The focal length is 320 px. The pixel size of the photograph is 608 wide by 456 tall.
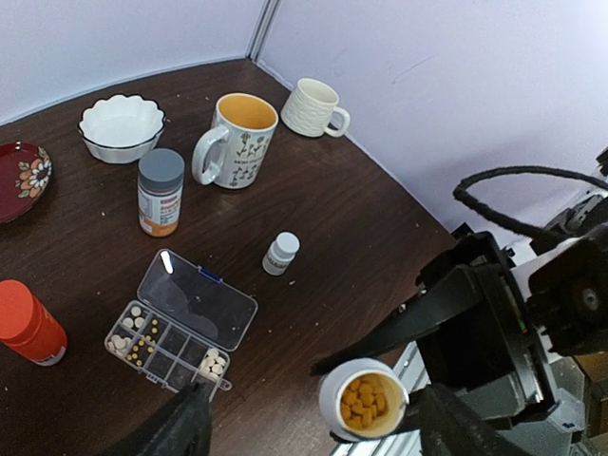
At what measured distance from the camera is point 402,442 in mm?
345

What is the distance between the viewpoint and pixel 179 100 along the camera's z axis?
547mm

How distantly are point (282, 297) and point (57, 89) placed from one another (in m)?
0.563

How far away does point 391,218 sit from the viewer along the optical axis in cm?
58.8

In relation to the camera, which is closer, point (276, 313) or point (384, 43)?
point (276, 313)

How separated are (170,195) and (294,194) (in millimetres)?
233

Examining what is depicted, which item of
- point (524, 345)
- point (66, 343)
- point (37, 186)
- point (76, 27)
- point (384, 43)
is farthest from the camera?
point (384, 43)

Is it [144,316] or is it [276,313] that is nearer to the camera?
[144,316]

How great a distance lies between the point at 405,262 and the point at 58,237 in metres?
0.529

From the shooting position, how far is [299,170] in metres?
0.559

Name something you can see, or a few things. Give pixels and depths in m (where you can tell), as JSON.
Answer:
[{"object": "grey-capped bottle", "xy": [160, 193], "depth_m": 0.315}, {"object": "small white bottle", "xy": [281, 255], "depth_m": 0.386}, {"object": "clear pill box", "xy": [169, 345]}, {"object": "dark table", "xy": [361, 218], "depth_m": 0.552}, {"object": "orange-red bottle", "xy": [28, 323]}]

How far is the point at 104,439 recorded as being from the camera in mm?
228

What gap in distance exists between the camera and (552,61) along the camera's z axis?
408 millimetres

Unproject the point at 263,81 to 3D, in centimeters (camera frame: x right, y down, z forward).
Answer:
(-11.7, -37.5, 70.1)

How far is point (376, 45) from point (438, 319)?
0.665 m

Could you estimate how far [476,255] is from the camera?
15.1 centimetres

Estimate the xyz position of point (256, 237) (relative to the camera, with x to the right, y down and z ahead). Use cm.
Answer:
(-7.9, -0.1, 44.4)

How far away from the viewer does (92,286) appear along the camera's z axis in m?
0.309
